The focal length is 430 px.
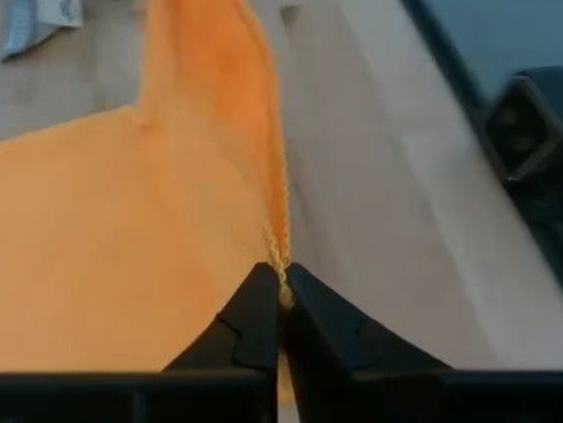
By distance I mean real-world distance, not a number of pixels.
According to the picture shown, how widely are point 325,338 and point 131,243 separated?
0.577 feet

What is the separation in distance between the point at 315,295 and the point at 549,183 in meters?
0.20

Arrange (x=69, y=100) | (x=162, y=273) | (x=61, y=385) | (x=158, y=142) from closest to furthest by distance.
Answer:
(x=61, y=385)
(x=162, y=273)
(x=158, y=142)
(x=69, y=100)

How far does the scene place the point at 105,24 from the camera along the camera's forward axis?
32.4 cm

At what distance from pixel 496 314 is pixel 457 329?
21 mm

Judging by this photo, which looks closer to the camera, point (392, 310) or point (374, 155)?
point (392, 310)

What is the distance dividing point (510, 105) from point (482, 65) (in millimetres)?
81

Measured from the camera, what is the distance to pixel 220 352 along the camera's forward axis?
0.06 meters

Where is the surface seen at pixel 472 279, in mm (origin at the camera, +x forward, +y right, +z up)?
(225, 95, -34)

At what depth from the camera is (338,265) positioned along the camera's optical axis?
0.746 feet

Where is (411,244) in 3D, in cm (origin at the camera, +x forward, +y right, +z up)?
(23.4, 6.8, -1.7)

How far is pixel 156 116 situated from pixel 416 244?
0.538ft

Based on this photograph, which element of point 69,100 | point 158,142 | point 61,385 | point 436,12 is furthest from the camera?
point 436,12

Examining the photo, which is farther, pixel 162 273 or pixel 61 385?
pixel 162 273

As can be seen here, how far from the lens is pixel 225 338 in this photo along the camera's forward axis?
66 mm

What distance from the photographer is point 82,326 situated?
201mm

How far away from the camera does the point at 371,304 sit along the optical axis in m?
0.22

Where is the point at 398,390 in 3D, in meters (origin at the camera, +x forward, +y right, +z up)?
(0.046, 0.012, -0.019)

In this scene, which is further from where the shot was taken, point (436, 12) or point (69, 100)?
point (436, 12)

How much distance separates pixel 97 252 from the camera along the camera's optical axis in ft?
0.72

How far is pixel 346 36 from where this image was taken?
1.035ft

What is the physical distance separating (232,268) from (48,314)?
0.10m

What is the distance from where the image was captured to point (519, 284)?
224 mm
